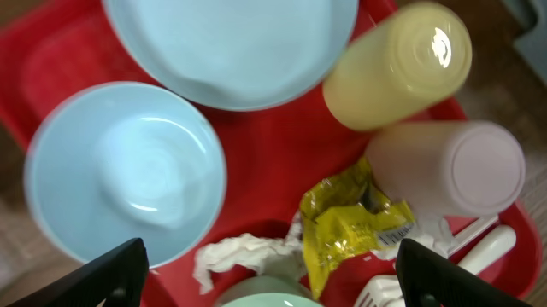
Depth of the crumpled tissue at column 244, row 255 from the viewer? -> 20.7 centimetres
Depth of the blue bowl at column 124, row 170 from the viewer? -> 21.5 centimetres
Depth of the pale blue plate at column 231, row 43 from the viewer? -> 22.0 centimetres
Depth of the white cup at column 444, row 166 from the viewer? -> 15.4 centimetres
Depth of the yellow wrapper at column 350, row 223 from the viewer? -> 18.8 centimetres
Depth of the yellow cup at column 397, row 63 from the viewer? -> 15.0 centimetres
